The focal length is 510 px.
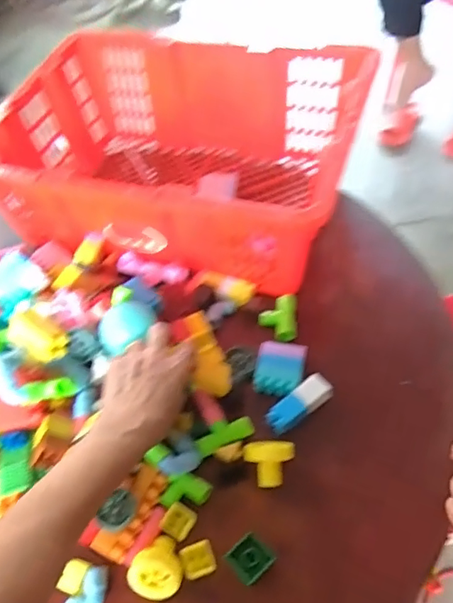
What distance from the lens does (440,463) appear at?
1.565ft

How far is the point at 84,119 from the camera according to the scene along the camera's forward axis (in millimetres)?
875

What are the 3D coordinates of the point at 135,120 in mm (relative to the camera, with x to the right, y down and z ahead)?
(-158, -308, 881)

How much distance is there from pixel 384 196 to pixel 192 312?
3.570 feet

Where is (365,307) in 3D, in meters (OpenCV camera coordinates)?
(0.158, 0.008, 0.587)

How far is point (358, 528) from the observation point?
451 millimetres

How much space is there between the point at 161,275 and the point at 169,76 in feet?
1.311

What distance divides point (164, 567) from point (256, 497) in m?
0.107

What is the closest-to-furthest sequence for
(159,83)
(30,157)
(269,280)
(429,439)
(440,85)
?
1. (429,439)
2. (269,280)
3. (30,157)
4. (159,83)
5. (440,85)

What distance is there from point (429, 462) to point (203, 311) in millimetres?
291

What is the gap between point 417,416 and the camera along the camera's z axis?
50.8 cm

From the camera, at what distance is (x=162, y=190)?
54.1 cm

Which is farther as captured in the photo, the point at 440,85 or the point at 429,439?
the point at 440,85

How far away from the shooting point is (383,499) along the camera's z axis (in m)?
0.465

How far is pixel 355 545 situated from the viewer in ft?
1.452

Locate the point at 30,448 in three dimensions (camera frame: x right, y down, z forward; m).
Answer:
(-0.200, 0.150, 0.497)

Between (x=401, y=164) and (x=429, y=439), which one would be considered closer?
(x=429, y=439)

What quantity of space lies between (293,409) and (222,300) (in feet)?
0.576

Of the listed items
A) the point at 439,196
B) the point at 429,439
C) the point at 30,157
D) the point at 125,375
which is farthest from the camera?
the point at 439,196

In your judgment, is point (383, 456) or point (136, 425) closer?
point (136, 425)

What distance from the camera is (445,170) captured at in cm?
166.9

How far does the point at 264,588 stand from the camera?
1.417 feet

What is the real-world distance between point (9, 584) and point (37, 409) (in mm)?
196
